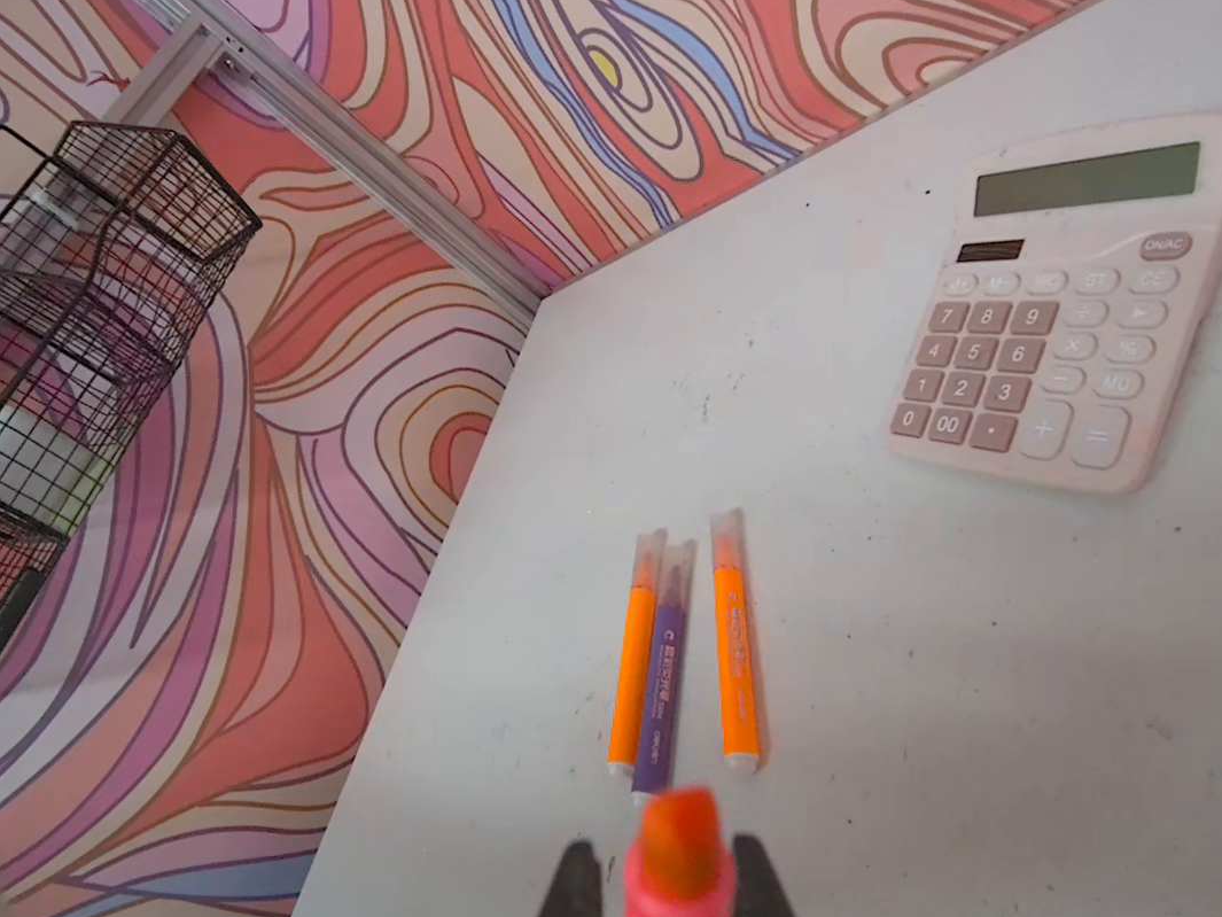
Suppose the arm on whichever side of the frame is closer handles the calculator. Is that the right-side arm? Answer: yes
With columns numbered from the left edge, is the column shift that would bring the calculator to the centre positive or negative? Answer: negative
